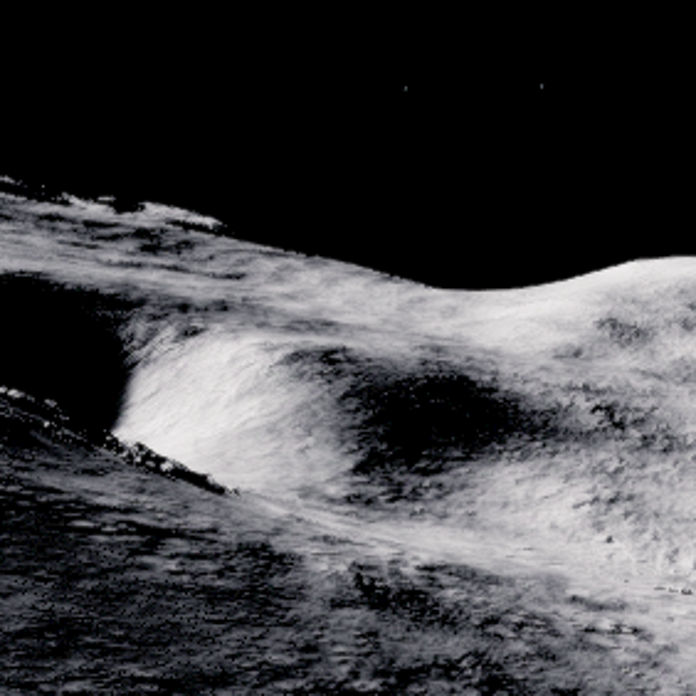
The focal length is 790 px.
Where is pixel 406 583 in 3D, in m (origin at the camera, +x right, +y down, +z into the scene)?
(1.80, 7.70, 24.37)

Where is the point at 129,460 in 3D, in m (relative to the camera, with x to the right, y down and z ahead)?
(-8.13, 4.45, 28.70)

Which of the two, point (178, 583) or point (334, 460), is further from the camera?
point (334, 460)

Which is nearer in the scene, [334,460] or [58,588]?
[58,588]

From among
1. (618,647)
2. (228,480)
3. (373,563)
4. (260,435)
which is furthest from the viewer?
(260,435)

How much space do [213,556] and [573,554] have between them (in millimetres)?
39482

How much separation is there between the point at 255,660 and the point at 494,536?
4245 cm

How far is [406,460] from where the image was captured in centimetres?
7039

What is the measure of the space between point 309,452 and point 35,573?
52.8m

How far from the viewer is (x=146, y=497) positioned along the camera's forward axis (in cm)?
2332

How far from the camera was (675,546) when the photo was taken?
2218 inches

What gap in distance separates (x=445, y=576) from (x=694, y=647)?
27.9ft

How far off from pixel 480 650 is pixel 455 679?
2.47 m

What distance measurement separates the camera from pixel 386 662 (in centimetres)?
1740

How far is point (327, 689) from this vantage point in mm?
15157

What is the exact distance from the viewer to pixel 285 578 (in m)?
20.5

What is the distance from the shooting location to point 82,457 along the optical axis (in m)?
25.1

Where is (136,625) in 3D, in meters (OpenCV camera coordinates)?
(-4.11, 5.51, 14.68)

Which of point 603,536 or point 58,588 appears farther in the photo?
point 603,536

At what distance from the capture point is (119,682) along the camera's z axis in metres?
12.6

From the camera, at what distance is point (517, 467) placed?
242 feet

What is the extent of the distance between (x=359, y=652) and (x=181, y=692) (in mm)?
5474

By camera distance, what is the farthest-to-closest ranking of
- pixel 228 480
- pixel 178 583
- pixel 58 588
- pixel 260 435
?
pixel 260 435 → pixel 228 480 → pixel 178 583 → pixel 58 588
